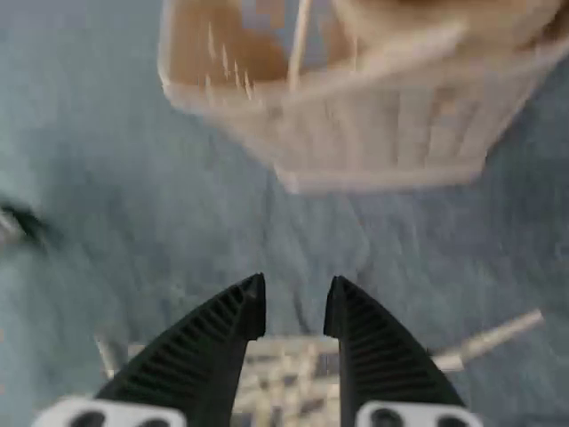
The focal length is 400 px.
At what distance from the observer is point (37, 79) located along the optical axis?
0.443 metres

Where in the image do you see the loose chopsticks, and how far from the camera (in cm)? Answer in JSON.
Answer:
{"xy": [489, 333], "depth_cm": 25.6}

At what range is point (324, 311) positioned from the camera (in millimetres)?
288

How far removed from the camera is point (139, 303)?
33.0 centimetres

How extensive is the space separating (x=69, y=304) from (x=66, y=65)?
26.1 cm

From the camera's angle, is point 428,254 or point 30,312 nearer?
point 428,254

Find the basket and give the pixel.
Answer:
(391, 133)

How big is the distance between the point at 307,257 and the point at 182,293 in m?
0.106

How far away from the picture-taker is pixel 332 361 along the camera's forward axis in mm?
281

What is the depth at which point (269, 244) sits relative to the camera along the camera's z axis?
31.1 cm

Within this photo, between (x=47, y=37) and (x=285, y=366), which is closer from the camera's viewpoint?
(x=285, y=366)

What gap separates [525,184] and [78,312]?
0.364 meters

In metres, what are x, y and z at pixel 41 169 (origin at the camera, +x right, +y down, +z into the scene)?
(-0.247, -0.044, 0.395)

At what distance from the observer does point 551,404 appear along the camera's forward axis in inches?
9.42

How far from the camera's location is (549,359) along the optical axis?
0.244 meters

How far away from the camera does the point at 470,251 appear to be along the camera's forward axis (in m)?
0.269

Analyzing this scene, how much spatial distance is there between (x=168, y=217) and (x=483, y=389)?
263 mm

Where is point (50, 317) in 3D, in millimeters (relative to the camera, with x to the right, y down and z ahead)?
(-215, 91, 357)
